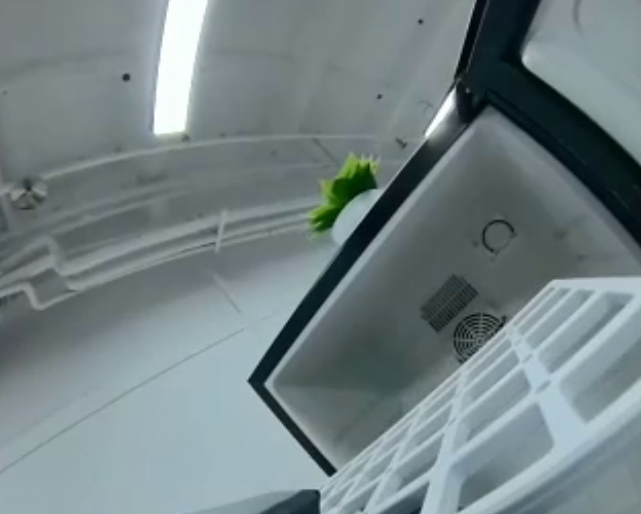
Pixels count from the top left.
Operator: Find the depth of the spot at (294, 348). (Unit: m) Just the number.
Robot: 0.345
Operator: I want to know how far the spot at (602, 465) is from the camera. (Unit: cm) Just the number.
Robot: 3.6
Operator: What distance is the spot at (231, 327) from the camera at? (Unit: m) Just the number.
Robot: 2.551
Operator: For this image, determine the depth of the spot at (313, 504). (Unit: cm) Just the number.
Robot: 7.8
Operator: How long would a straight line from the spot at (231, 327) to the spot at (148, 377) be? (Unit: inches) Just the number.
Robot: 30.3
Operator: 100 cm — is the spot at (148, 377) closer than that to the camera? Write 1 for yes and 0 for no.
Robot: 0
